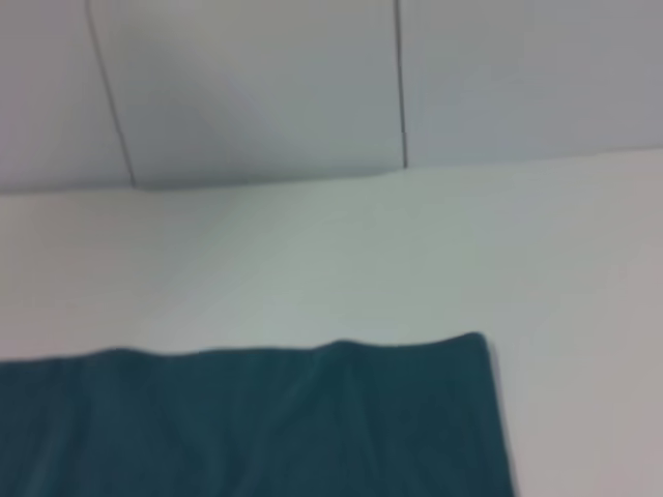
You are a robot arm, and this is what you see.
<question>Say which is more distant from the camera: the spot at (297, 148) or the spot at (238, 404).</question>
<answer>the spot at (297, 148)</answer>
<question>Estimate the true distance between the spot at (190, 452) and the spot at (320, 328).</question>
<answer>15.3 centimeters</answer>
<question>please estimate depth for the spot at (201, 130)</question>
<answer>84.2 centimeters</answer>
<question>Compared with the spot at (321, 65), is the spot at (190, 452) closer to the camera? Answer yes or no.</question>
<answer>yes</answer>
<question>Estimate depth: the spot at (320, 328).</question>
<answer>52.1 centimeters</answer>
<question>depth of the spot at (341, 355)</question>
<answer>48.2 centimeters</answer>
